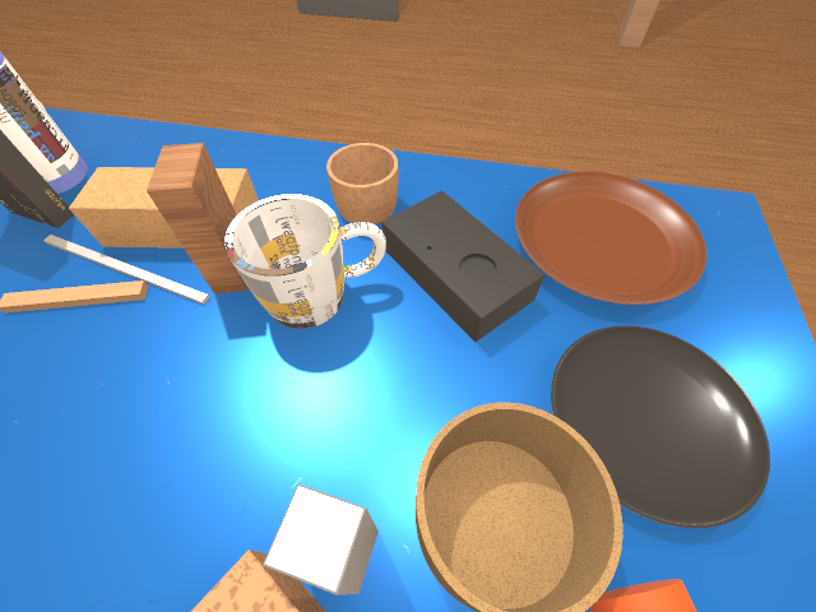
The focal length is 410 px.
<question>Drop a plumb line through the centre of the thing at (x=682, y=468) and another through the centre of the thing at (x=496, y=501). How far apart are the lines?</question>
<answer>About 12 centimetres</answer>
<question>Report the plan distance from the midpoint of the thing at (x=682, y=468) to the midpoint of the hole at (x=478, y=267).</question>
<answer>About 15 centimetres</answer>
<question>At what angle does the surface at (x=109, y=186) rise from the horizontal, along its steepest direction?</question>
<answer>About 0 degrees</answer>
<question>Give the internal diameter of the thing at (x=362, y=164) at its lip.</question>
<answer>About 6 centimetres</answer>
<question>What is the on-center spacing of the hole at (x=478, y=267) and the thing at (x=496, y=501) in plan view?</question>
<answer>About 17 centimetres</answer>
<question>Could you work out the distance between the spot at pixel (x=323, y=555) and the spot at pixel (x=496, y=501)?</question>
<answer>About 13 centimetres</answer>
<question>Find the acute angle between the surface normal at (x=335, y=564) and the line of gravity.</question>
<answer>About 0 degrees</answer>
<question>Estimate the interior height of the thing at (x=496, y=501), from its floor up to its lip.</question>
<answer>About 6 centimetres</answer>
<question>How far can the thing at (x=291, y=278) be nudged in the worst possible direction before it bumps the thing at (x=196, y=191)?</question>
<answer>About 1 centimetre</answer>
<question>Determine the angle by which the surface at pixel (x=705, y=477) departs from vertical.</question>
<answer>About 90 degrees</answer>
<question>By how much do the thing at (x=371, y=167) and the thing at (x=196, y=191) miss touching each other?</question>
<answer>About 8 centimetres</answer>
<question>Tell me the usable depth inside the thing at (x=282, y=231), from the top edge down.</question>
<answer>About 7 centimetres</answer>
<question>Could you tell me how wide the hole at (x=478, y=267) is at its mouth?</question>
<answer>About 3 centimetres</answer>
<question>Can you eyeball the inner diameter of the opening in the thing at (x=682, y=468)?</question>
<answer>About 13 centimetres</answer>
